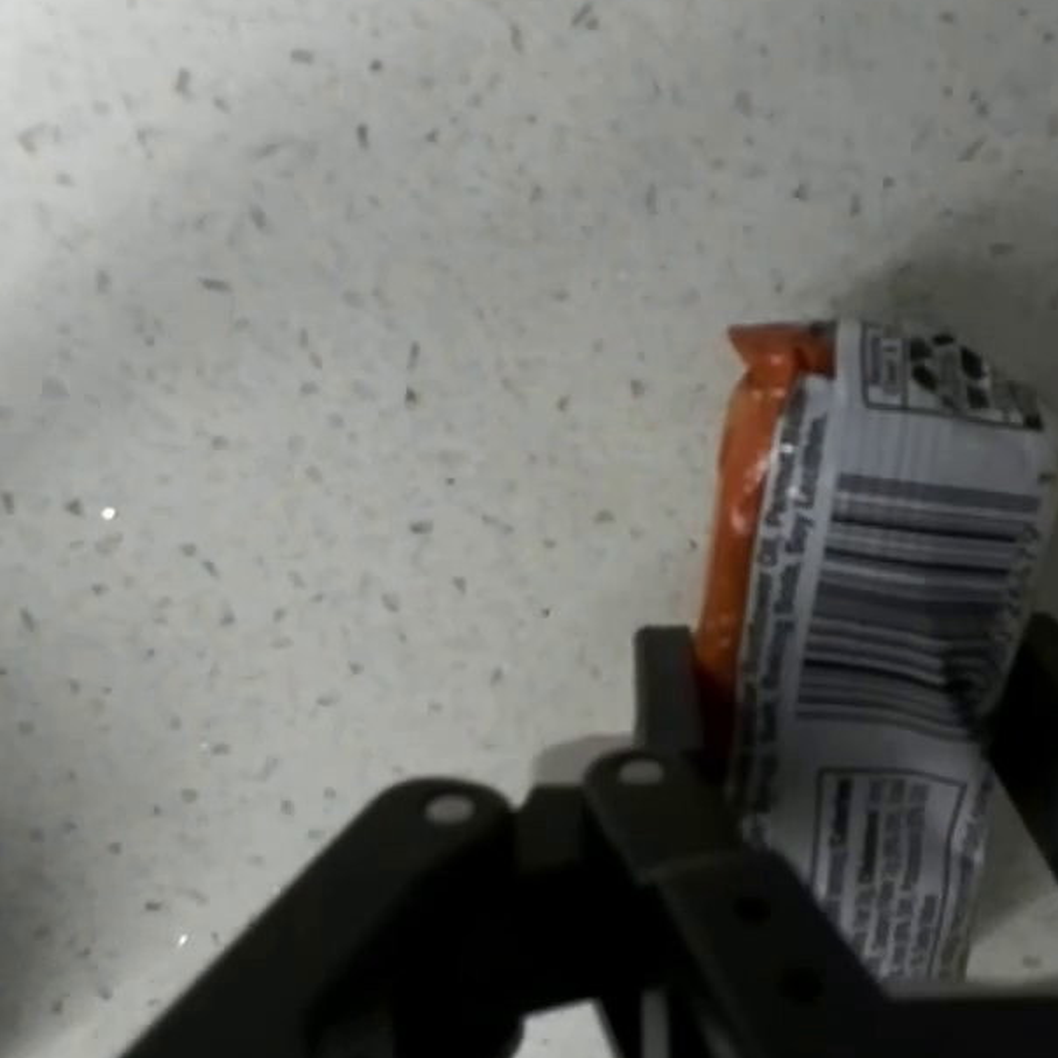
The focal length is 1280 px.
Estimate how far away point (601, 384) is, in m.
0.190
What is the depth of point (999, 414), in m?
0.143
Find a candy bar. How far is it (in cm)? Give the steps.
Position in the image: (892, 620)
Edges: (695, 627), (1012, 666)
Apparent size = √((1012 − 695)² + (666 − 627)²) = 319 px
True size ≈ 3.8 cm
Distance = focal length × true size ÷ apparent size = 1280 × 3.8 ÷ 319 = 15.2 cm
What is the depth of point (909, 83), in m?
0.180
